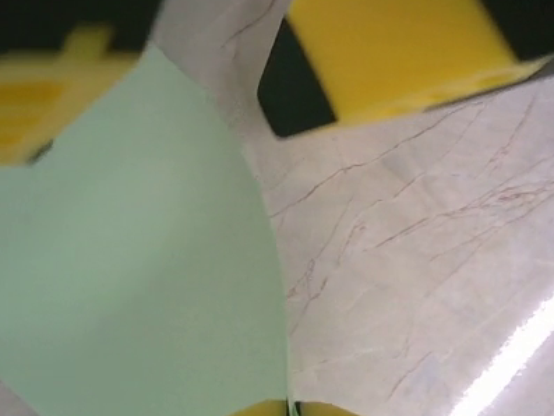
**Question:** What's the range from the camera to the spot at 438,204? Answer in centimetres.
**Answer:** 16.0 cm

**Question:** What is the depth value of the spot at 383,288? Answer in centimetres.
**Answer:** 15.7 cm

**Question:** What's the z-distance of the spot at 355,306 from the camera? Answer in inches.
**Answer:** 6.2 in

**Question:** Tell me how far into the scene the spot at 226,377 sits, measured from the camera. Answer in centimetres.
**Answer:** 15.4 cm

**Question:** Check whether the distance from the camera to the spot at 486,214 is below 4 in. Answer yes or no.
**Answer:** no

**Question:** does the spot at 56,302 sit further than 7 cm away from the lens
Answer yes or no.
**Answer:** yes

